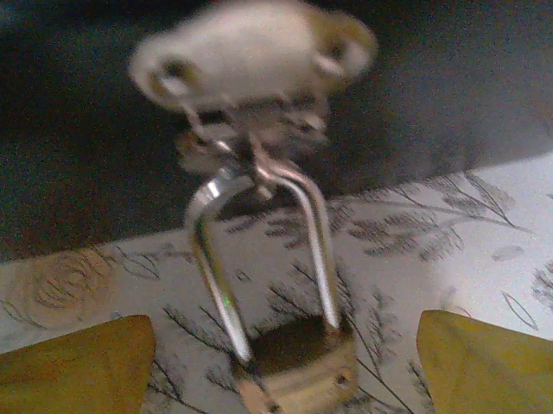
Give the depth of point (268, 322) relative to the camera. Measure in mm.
About 101 mm.
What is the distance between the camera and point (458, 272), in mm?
About 109 mm.
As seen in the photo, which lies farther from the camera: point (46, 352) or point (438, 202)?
Point (438, 202).
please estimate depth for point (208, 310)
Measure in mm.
About 100 mm.
